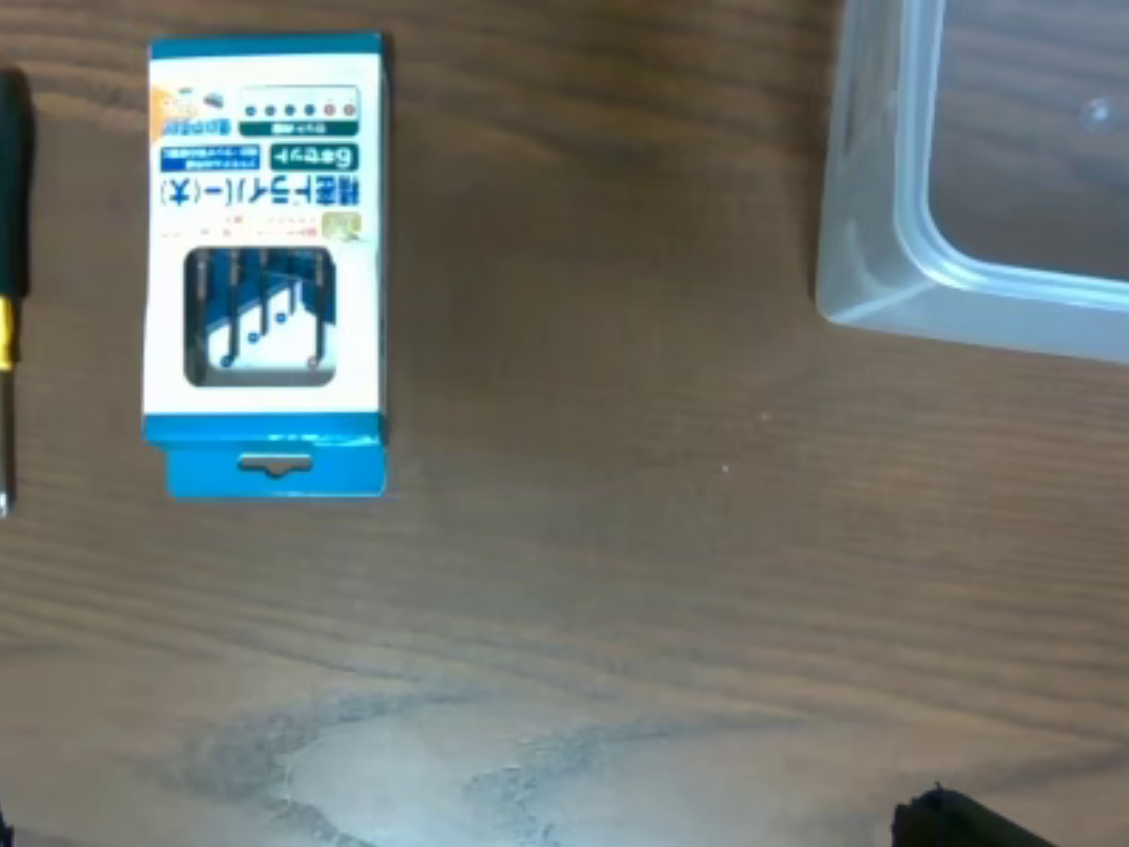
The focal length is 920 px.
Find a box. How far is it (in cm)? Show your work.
Location: (266, 100)
Edge pixels: (149, 264), (383, 266)
Span in pixels = √((383 - 149)² + (266 - 264)²) = 234 px
Actual span ≈ 7.5 cm
Distance from the camera = focal length × actual span / span in pixels = 920 × 7.5 / 234 = 29.5 cm
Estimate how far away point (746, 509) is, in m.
0.306
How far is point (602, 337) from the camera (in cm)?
30.9
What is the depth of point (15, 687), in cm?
31.6
